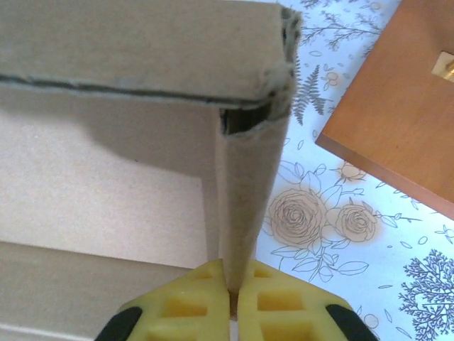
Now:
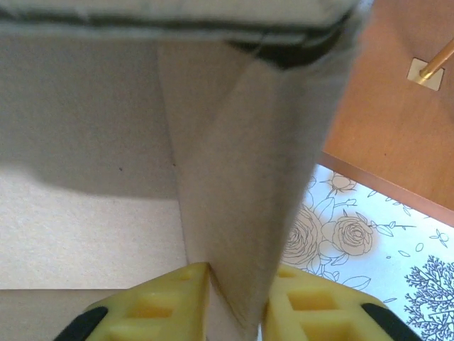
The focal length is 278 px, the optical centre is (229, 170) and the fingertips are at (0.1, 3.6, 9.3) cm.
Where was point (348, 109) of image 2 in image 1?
[365, 101]
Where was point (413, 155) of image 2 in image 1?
[426, 149]
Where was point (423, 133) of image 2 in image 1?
[441, 128]
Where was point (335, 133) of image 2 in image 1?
[348, 124]
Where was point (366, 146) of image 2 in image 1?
[378, 138]
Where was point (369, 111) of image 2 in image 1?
[385, 104]
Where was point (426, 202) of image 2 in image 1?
[435, 197]
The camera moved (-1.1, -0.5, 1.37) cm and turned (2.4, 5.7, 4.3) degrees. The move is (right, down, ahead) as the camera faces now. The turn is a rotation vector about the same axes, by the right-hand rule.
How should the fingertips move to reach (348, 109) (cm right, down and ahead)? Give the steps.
Same point in image 1: (365, 101)
Lens distortion: small
Without the rotation = (365, 101) rotated by (-2.4, -5.7, -4.3) degrees = (326, 107)
Parallax in x = 326 - 348 = -22 px
Pixels from centre = 326 - 229 = 97 px
Depth = (focal length · move right - pixels from centre · move ahead) / parallax = (278 · (-1.1) - 97 · 1.37) / (-22) = (-305.8 - 132.89) / (-22) = -438.69 / (-22) = 19.9 cm
Right of the camera = (x - centre x) · depth / focal length = (348 - 229) · 19.9 / 278 = 8.5 cm
Down from the camera = (y - centre y) · depth / focal length = (109 - 170) · 19.9 / 278 = -4.4 cm
From the fingertips = (right, down, depth) - fingertips = (8.5, -4.4, 19.9) - (0.1, 3.6, 9.3) = (8.4, -8.0, 10.6) cm
If I closed now, would that point be between the fingertips? no
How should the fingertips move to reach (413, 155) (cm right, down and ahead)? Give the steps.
Same point in image 1: (426, 149)
Lens distortion: small
Without the rotation = (426, 149) rotated by (-2.4, -5.7, -4.3) degrees = (385, 149)
Parallax in x = 385 - 413 = -28 px
Pixels from centre = 385 - 229 = 156 px
Depth = (focal length · move right - pixels from centre · move ahead) / parallax = (278 · (-1.1) - 156 · 1.37) / (-28) = (-305.8 - 213.72) / (-28) = -519.52 / (-28) = 18.6 cm
Right of the camera ≈ 12.5 cm
Down from the camera ≈ -1.0 cm
From the fingertips = (right, down, depth) - fingertips = (12.5, -1.0, 18.6) - (0.1, 3.6, 9.3) = (12.4, -4.6, 9.3) cm
If I closed now, would that point be between the fingertips? no
